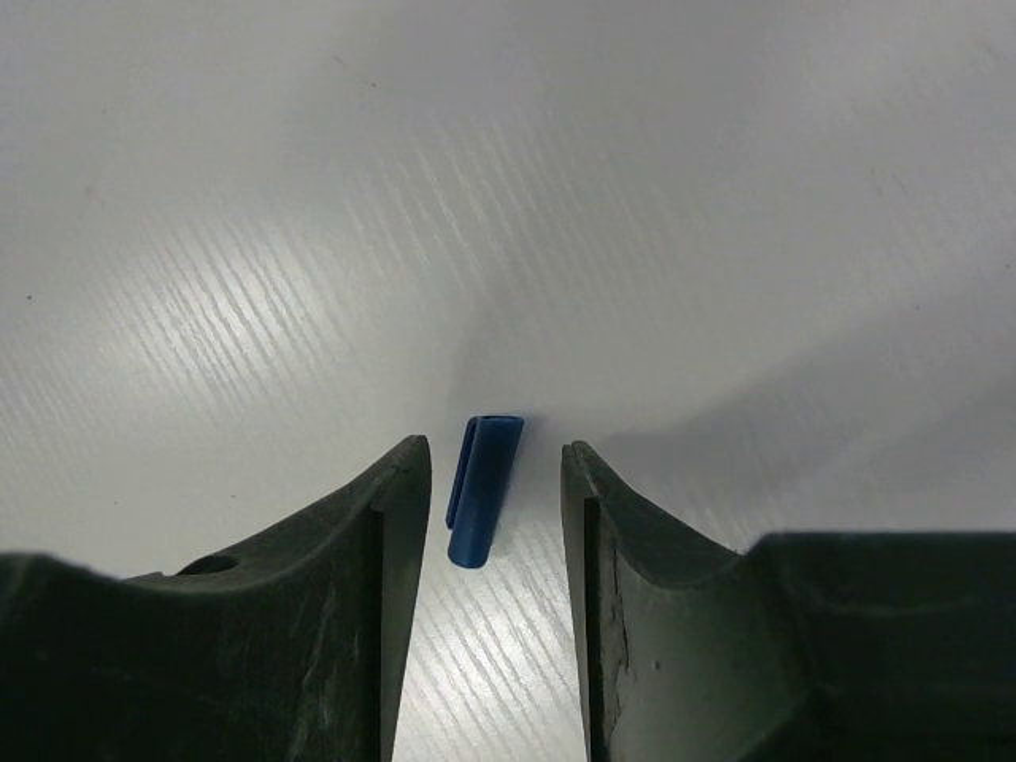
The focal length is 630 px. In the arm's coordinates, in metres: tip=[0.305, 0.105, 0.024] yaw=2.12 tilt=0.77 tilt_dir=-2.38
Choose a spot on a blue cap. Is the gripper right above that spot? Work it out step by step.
Blue cap: at (484, 459)
Spot straight below the gripper: (514, 439)
Offset right in the picture ≈ -0.008 m
Offset up in the picture ≈ -0.005 m
Picture right, in the arm's axes = (cos(yaw), sin(yaw)) = (cos(2.12), sin(2.12)) = (-0.522, 0.853)
Picture up, in the arm's axes = (-sin(yaw), cos(yaw)) = (-0.853, -0.522)
Move = offset right · picture right + offset up · picture up = -0.008 · (-0.522, 0.853) + (-0.005) · (-0.853, -0.522) = (0.008, -0.004) m
Goal = tip + move = (0.305, 0.105) + (0.008, -0.004) = (0.313, 0.101) m
Distance to move = √(0.008² + (-0.004)²) = 0.009 m
Lined up (within 0.02 m)? 0.009 < 0.02, so yes
